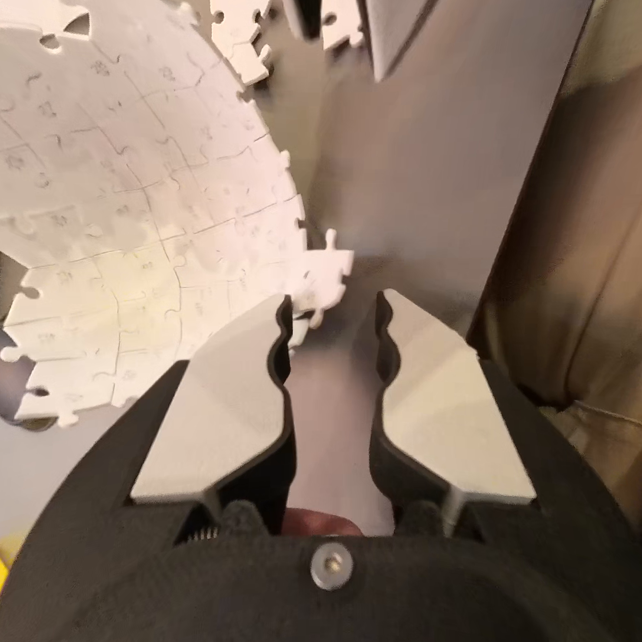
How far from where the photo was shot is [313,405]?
0.16m

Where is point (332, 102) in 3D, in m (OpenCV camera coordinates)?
(0.005, -0.093, 0.149)

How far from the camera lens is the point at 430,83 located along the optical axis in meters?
0.13

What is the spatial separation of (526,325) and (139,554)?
17.2cm

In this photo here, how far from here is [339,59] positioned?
14.6cm

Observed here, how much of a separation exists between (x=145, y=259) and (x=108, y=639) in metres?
0.15

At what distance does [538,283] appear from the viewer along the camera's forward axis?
6.03 inches

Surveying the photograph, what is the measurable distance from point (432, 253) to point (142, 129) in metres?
0.12

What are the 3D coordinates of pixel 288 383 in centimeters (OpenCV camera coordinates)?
(-1.5, 3.0, 16.9)

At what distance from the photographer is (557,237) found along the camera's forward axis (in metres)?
0.14

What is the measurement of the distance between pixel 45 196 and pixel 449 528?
0.17 meters

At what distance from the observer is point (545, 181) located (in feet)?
0.48

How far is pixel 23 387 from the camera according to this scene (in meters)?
0.25

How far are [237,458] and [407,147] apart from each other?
12.7cm

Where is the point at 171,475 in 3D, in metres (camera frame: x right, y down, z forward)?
(-0.027, 0.029, 0.066)

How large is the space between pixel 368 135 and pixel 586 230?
9.7 centimetres

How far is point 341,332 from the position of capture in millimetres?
155

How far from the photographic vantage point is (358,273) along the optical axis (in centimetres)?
14.9
